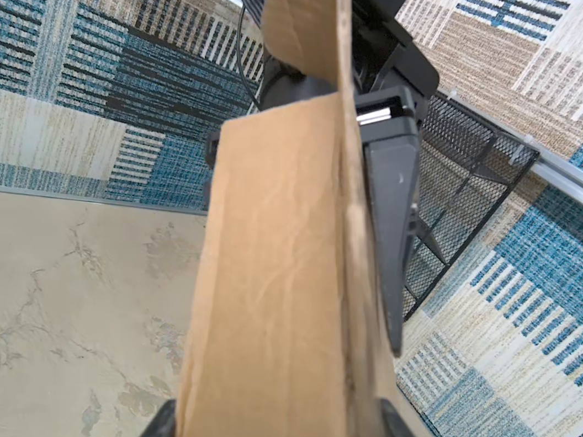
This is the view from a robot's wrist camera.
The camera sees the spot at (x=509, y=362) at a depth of 21.5 inches.
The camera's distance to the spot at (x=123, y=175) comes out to 26.3 inches.
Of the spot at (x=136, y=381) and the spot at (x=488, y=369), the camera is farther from the spot at (x=488, y=369).
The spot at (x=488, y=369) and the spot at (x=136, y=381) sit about 19.2 inches from each other.
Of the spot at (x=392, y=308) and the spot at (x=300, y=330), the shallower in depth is the spot at (x=300, y=330).
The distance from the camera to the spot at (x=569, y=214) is 20.1 inches.
